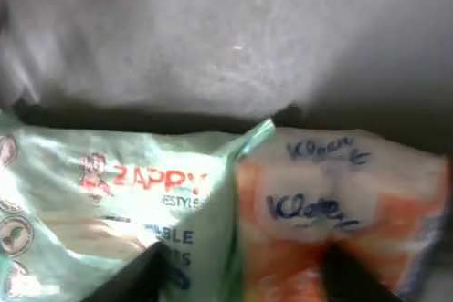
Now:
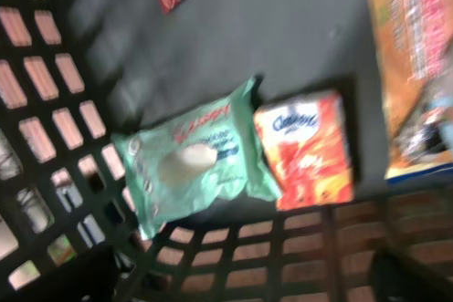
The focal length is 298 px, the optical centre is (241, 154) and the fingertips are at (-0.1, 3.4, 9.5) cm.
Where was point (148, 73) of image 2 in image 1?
[53, 20]
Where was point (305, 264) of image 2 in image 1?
out of view
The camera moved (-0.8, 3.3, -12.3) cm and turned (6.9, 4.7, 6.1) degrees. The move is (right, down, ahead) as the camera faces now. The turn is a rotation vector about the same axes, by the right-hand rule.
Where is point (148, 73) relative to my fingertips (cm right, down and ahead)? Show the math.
In image 1: (53, 20)
Lens distortion: small
Without the rotation = (53, 20) rotated by (-6.9, -4.7, -6.1) degrees = (14, 77)
Parallax in x = 14 − 148 = -134 px
Pixels from centre = 14 − 241 = -227 px
Depth = (focal length × move right − pixels from centre × move ahead) ÷ parallax = (298 × (-0.8) − (-227) × (-12.3)) ÷ (-134) = (-238.4 − 2792.1) ÷ (-134) = -3030.5 ÷ (-134) = 22.6 cm
Right of the camera = (x − centre x) × depth ÷ focal length = (148 − 241) × 22.6 ÷ 298 = -7.1 cm
Down from the camera = (y − centre y) × depth ÷ focal length = (73 − 154) × 22.6 ÷ 298 = -6.1 cm
Offset = (right, down, depth) − fingertips = (-7.1, -6.1, 22.6) − (-0.1, 3.4, 9.5) = (-7.0, -9.5, 13.1) cm
If I closed now, would that point be between the fingertips? no
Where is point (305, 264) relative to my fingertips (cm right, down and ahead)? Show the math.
In image 1: out of view, so can't triangulate
Depth by eye ≈ 18.1 cm
Right of the camera = (x − centre x) × depth ÷ focal length = (305 − 241) × 18.1 ÷ 298 = 3.9 cm
Down from the camera = (y − centre y) × depth ÷ focal length = (264 − 154) × 18.1 ÷ 298 = 6.7 cm
Offset = (right, down, depth) − fingertips = (3.9, 6.7, 18.1) − (-0.1, 3.4, 9.5) = (4.0, 3.3, 8.6) cm
If I closed now, would that point be between the fingertips? no
